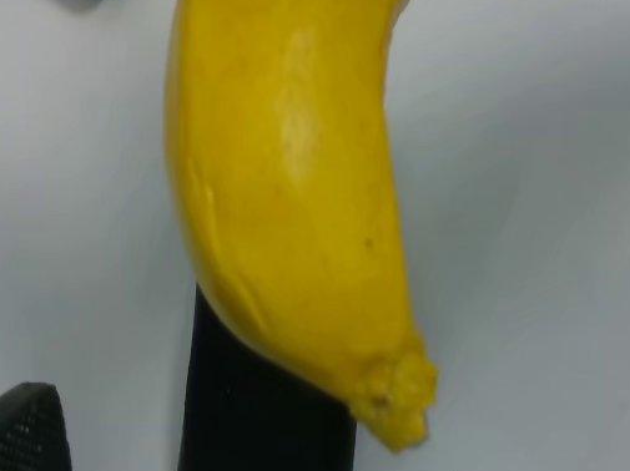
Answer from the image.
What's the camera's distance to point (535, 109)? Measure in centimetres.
31.8 cm
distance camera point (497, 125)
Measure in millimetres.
318 mm
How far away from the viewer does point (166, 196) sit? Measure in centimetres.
32.6 cm
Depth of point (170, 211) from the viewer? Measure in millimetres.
326 mm
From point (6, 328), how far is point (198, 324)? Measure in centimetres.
8.6 cm
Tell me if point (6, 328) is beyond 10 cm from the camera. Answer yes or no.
yes
